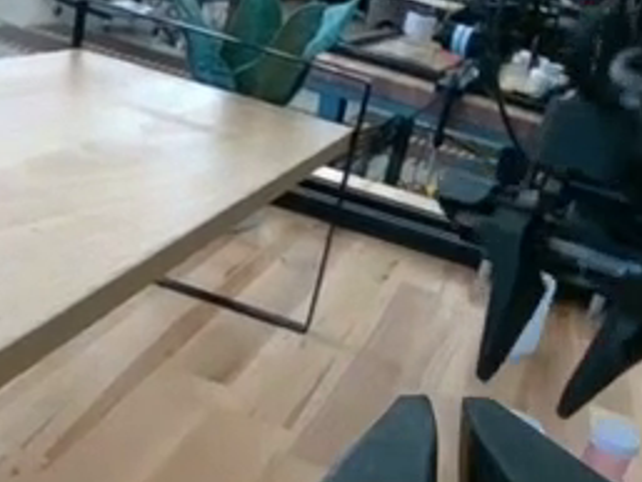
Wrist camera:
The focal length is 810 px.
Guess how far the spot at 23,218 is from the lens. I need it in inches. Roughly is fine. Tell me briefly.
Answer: About 11 in.
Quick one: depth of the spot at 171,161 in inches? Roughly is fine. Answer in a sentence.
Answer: It's 14 in away.
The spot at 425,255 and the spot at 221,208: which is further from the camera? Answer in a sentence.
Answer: The spot at 425,255 lies farther out.
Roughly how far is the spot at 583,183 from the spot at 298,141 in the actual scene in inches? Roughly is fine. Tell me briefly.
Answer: Around 6 in, point to point.
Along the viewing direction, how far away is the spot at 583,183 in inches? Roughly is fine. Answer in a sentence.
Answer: It's roughly 16 in from the lens.
